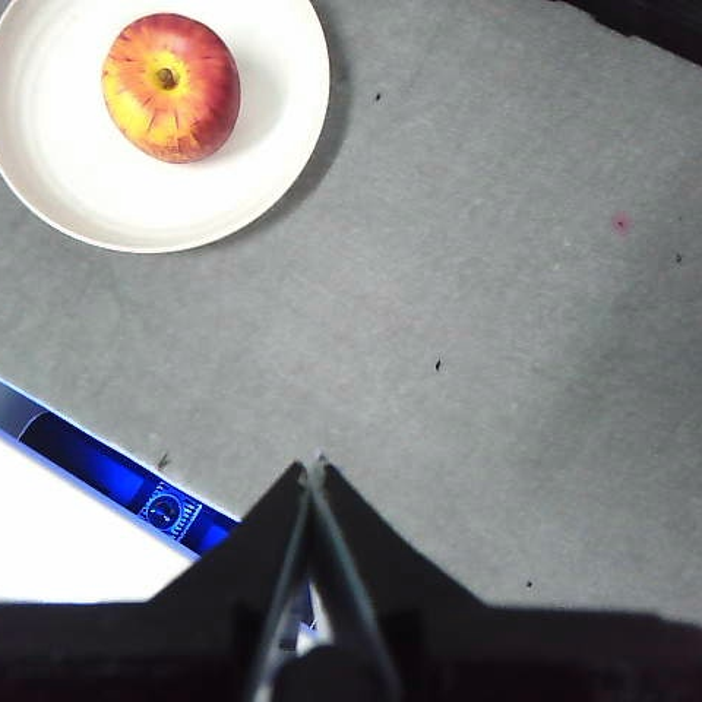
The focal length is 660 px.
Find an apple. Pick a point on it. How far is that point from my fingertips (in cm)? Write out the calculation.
Where the fingertips would meet: pixel (318, 476), depth ≈ 13.4 cm
Apple: pixel (171, 91), depth ≈ 33.6 cm
Ahead = object depth - fingertip depth = 33.6 - 13.4 = 20.2 cm
Right of the fingertips ≈ -7.4 cm
Down from the fingertips ≈ -15.7 cm
Straight-line distance = √(ahead² + right² + down²) = √(20.2² + (-7.4)² + (-15.7)²) = 26.6 cm
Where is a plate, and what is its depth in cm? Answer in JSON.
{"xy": [59, 149], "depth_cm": 39.1}
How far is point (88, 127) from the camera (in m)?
0.394
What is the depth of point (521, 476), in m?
0.358
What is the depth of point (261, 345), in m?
0.374
